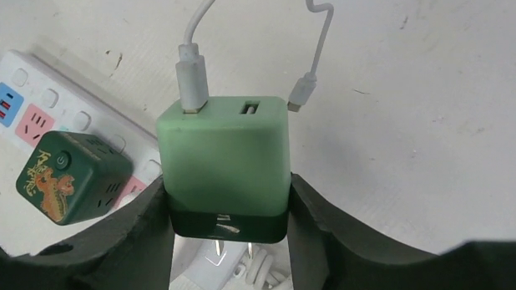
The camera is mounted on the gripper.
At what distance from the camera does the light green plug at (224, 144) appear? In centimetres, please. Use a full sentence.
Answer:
The light green plug at (224, 144) has a depth from the camera of 11.1 cm.
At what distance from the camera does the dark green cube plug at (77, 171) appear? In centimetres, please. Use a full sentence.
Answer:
The dark green cube plug at (77, 171) has a depth from the camera of 26.1 cm.
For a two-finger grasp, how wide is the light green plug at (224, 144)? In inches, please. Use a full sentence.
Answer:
Edge to edge, the light green plug at (224, 144) spans 1.6 in.
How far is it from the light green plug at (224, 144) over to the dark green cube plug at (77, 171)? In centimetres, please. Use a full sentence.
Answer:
The vector from the light green plug at (224, 144) to the dark green cube plug at (77, 171) has a length of 18.8 cm.
